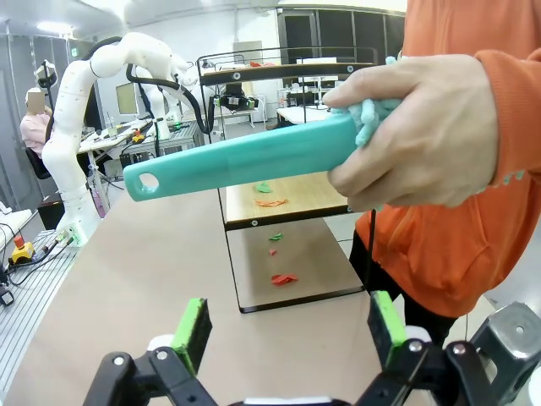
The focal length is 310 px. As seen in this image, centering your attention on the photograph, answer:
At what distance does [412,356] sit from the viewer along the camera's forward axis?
0.08 metres

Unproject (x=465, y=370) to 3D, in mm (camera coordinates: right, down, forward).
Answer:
(62, 49, 71)

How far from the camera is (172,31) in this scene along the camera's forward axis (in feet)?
11.81

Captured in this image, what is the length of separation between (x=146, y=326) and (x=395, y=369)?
18.07 inches

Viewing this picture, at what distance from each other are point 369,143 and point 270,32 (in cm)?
418.4

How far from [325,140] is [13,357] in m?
0.88

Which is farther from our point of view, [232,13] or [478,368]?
[232,13]

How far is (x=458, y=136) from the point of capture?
0.471ft

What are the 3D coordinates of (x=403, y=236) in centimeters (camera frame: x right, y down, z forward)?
(23.8, 4.1, 48.0)

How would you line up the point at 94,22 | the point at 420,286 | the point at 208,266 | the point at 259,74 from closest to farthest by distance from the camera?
the point at 259,74
the point at 420,286
the point at 208,266
the point at 94,22

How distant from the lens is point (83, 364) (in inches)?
15.11

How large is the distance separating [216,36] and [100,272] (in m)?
3.93

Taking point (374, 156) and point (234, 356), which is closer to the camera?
point (374, 156)

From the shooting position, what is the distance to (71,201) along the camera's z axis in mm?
938

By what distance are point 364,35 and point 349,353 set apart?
4.32 m

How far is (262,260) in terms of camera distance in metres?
0.57

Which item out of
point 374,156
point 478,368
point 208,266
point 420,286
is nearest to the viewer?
point 478,368

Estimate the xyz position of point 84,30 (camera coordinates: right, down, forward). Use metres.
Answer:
(-2.389, -2.457, 3.174)

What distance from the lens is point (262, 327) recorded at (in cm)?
42.7

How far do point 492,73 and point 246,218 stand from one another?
32.3 centimetres

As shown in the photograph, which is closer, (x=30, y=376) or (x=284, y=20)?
(x=30, y=376)

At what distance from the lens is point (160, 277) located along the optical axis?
573 mm

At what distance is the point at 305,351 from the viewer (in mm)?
376
